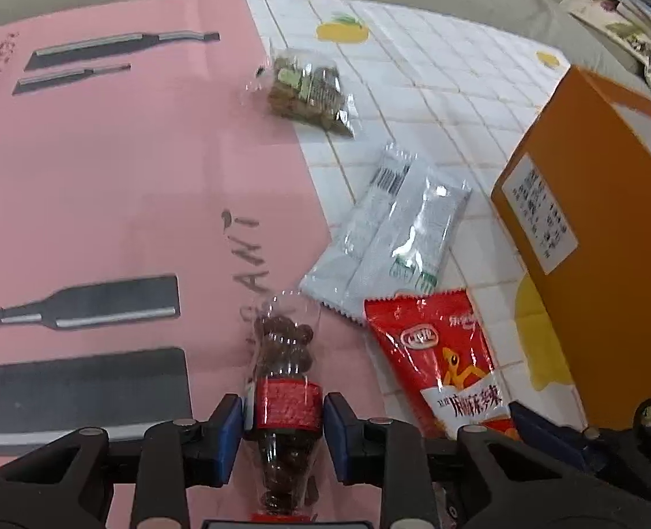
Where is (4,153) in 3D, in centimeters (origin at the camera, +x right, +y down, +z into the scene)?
(-21.0, -8.0, 22.2)

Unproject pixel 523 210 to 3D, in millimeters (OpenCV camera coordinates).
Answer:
(127, -36, 254)

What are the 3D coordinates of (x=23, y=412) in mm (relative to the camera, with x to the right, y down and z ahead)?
(-130, 62, 145)

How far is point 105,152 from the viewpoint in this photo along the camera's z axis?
9.34 inches

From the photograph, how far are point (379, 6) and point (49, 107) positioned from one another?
39.8 centimetres

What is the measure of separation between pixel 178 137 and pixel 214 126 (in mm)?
26

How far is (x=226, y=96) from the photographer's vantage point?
0.289 m

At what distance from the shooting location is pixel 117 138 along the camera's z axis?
245 mm

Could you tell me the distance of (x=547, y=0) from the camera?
2.382ft

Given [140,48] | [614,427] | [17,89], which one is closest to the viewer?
[614,427]

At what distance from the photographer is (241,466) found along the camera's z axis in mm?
158

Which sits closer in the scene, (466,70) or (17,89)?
(17,89)

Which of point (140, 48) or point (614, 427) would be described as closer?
point (614, 427)

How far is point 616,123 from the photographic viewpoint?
0.572 ft

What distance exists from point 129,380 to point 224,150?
0.152 m

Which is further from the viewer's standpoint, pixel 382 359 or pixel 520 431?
pixel 382 359

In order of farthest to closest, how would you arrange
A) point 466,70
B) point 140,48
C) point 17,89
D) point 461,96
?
point 466,70, point 461,96, point 140,48, point 17,89

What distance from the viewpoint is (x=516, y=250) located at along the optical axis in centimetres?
26.3

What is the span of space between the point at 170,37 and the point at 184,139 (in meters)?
0.153

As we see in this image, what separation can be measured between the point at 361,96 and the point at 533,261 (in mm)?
179

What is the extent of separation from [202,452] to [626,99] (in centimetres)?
30.6

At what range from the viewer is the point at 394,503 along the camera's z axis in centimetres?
6.5

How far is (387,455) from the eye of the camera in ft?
0.272
